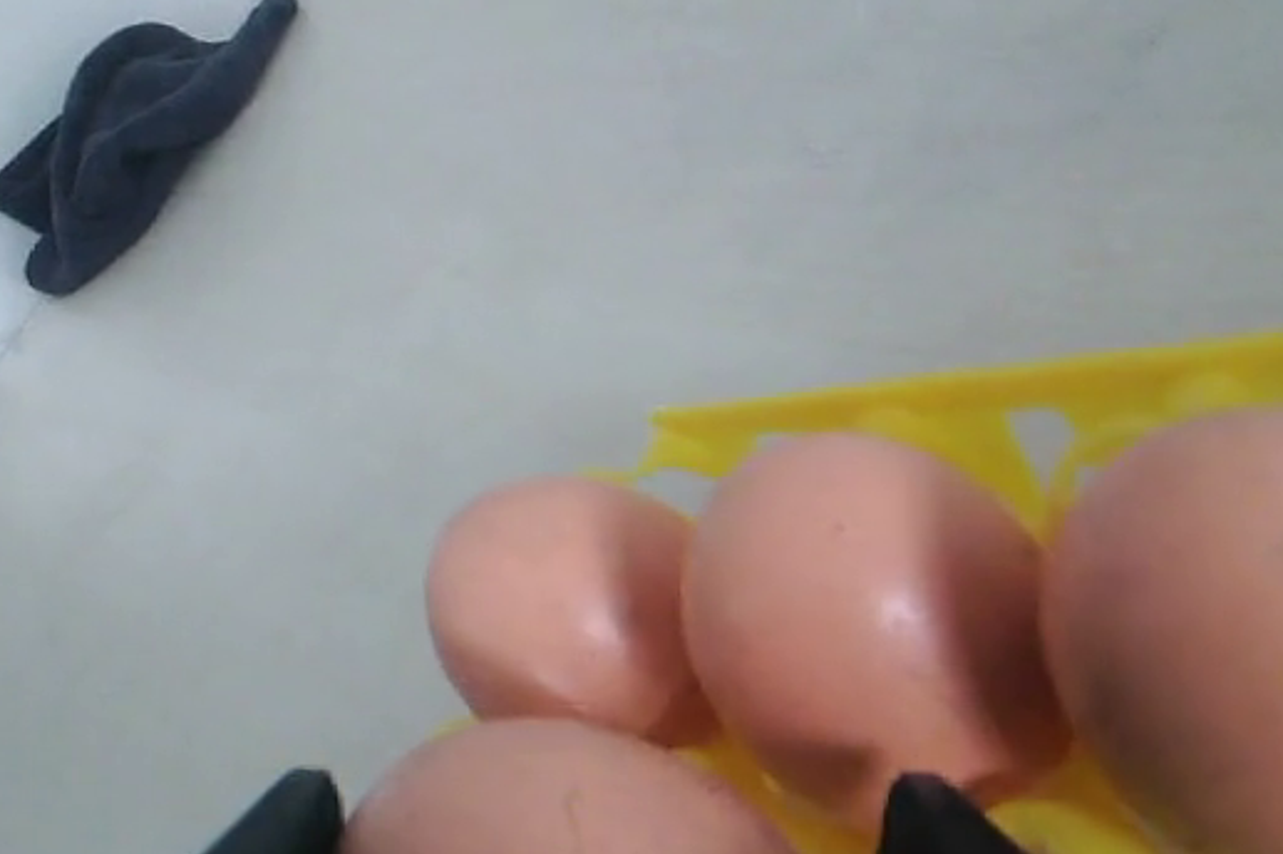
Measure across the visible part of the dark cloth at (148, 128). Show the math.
Real size ≈ 7.9 cm
Opposite edges: (78, 72), (189, 160)
Apparent size = √((189 - 78)² + (160 - 72)²) = 142 px
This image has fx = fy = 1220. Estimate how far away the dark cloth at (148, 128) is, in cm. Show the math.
Depth = focal length · real size / apparent size = 1220 · 7.9 / 142 = 67.9 cm
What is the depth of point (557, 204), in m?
0.369
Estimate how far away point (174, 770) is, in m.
0.343
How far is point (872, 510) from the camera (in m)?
0.136
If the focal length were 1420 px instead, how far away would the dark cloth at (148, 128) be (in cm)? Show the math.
Depth = focal length · real size / apparent size = 1420 · 7.9 / 142 = 79.0 cm
